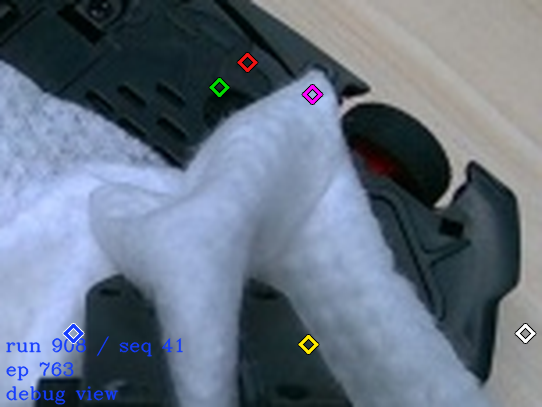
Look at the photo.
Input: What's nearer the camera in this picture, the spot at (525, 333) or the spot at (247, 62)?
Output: The spot at (247, 62).
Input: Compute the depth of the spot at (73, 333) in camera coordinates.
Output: Approx. 89 mm.
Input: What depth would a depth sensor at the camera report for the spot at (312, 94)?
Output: Approx. 105 mm.
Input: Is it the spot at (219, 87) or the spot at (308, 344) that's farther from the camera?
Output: The spot at (219, 87).
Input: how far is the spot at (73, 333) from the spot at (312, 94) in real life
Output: Approx. 43 mm.
